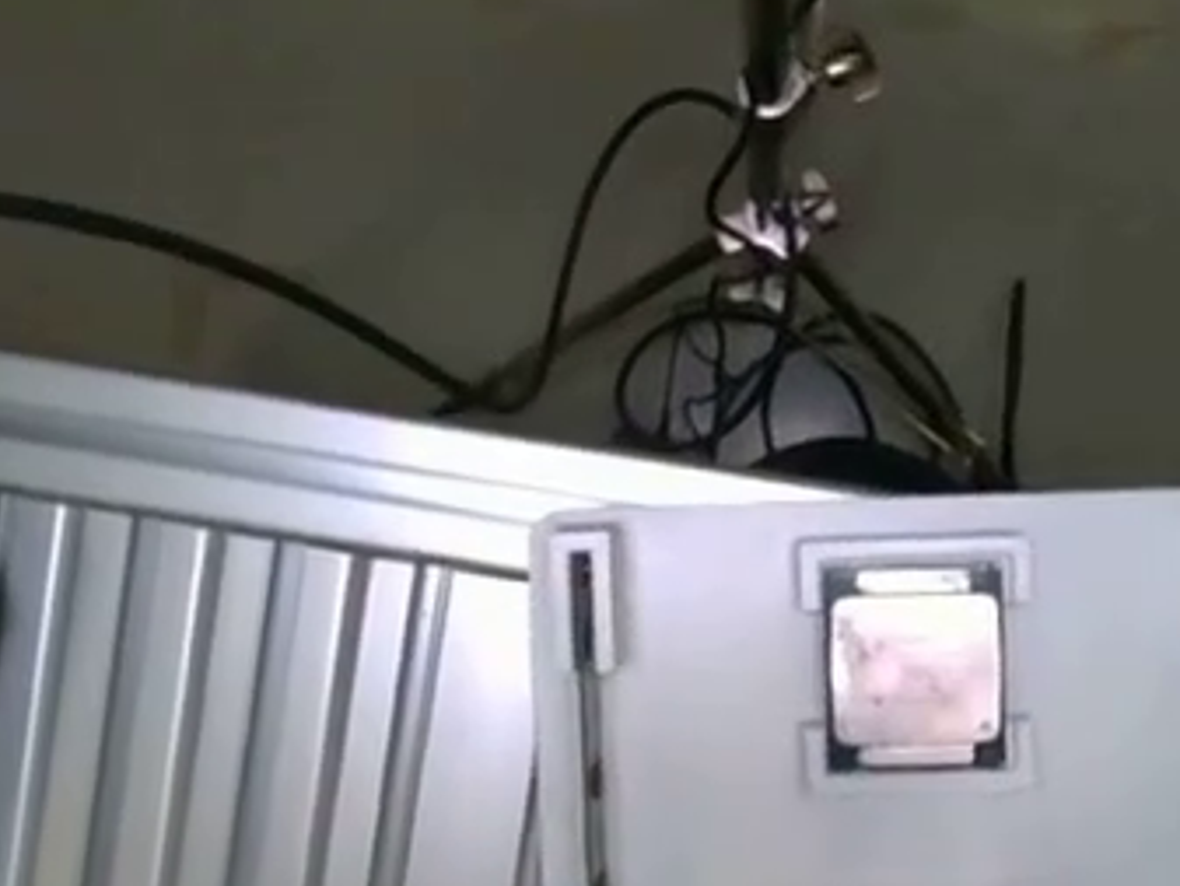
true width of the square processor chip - 0.044 m
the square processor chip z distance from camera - 0.345 m
